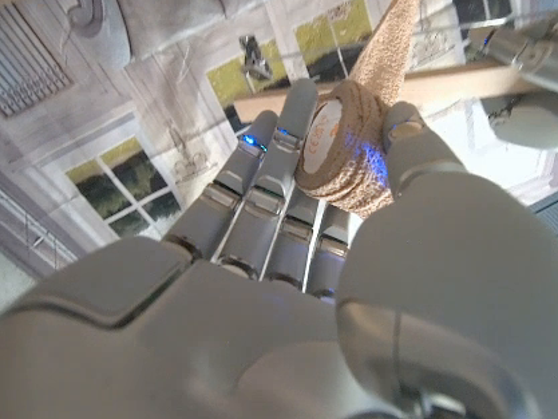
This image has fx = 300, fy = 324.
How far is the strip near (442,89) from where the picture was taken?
The strip near (442,89) sits 0.270 metres from the camera.
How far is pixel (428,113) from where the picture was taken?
Pixel (428,113) sits 0.665 metres from the camera.
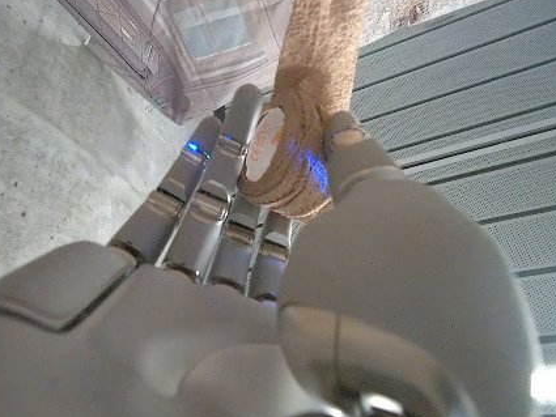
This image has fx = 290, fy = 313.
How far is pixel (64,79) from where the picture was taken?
Pixel (64,79) sits 0.697 metres from the camera.
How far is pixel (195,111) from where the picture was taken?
Pixel (195,111) sits 0.913 metres from the camera.
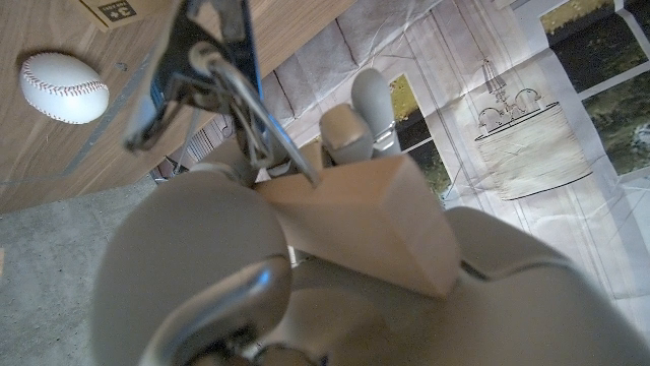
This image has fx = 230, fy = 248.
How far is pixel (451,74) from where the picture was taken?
Pixel (451,74) sits 0.395 metres from the camera.
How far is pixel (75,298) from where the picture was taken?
Pixel (75,298) sits 0.652 metres from the camera.
